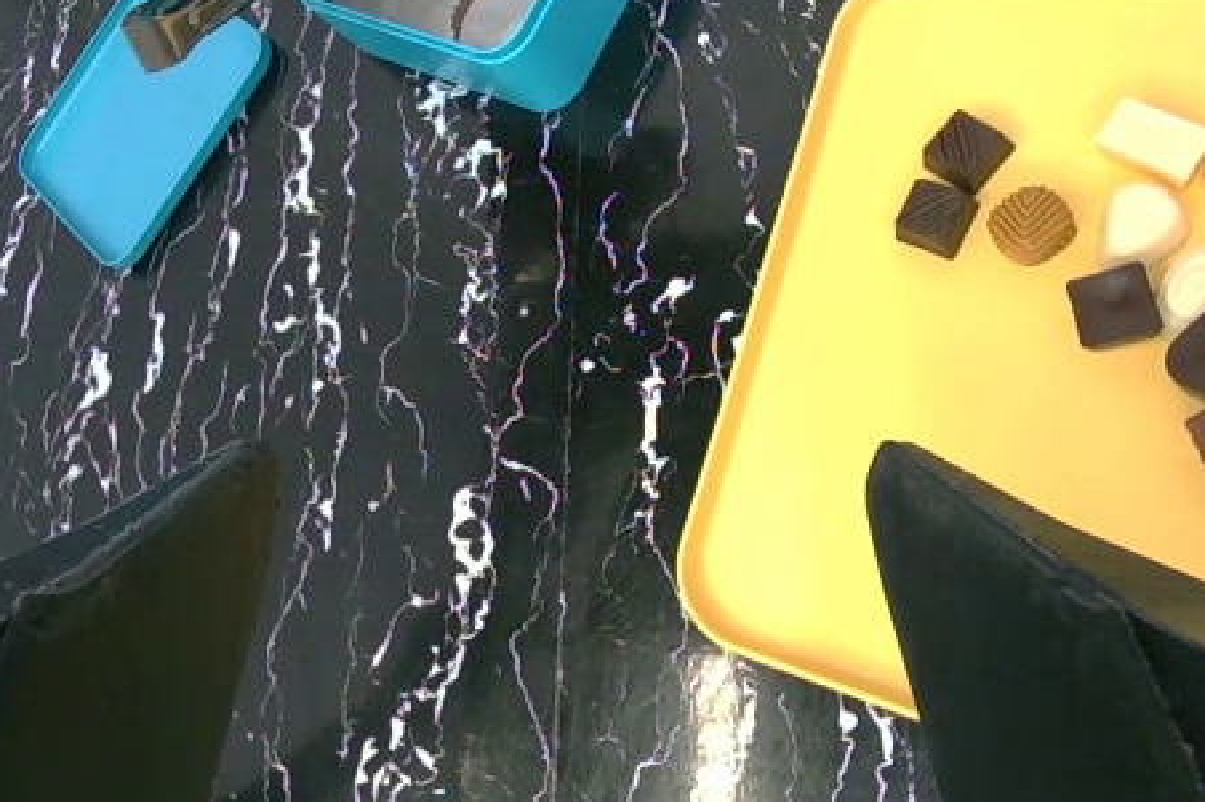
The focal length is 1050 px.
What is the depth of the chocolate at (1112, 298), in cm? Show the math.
Actual span ≈ 2.7 cm
Edges: (1105, 271), (1124, 343)
Apparent span = sqrt((1124 - 1105)^2 + (343 - 271)^2) = 74 px
Depth = focal length * actual span / apparent span = 1050 * 2.7 / 74 = 38.3 cm
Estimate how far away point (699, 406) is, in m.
0.463
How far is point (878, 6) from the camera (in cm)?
47.2
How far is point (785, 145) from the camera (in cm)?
48.0
